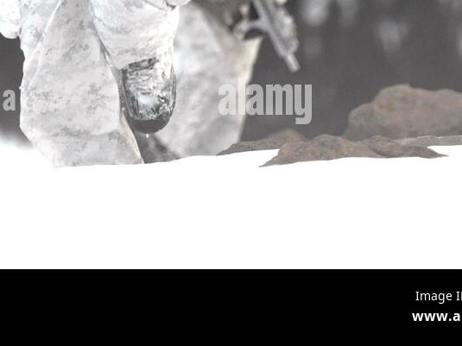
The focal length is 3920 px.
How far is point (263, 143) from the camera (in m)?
11.016
